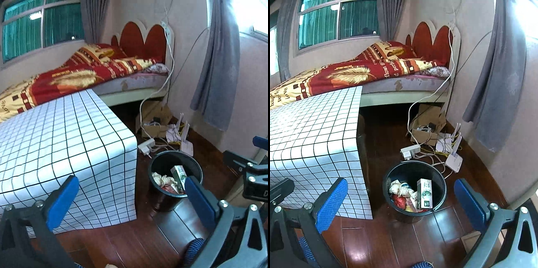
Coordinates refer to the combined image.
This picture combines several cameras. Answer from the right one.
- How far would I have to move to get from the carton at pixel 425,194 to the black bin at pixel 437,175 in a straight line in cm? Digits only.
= 9.2
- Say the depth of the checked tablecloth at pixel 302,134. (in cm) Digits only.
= 33.0
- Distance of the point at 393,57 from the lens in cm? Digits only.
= 131.5
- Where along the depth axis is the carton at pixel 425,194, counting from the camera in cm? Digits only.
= 47.0
